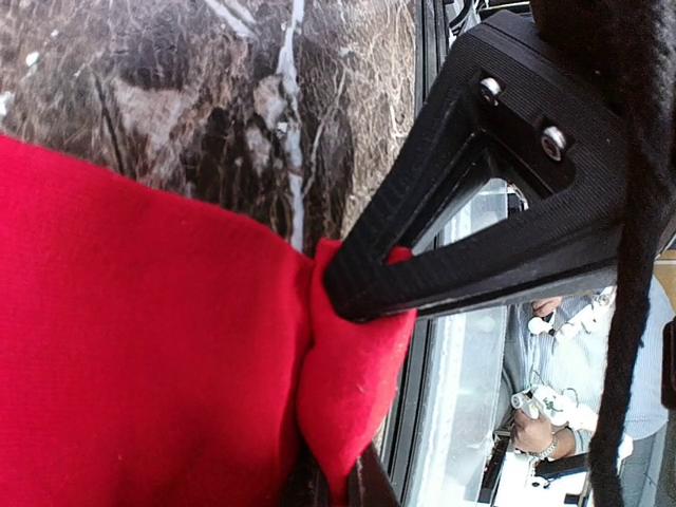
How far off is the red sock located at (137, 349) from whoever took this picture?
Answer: 2.0 in
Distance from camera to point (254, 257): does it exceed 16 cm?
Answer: no
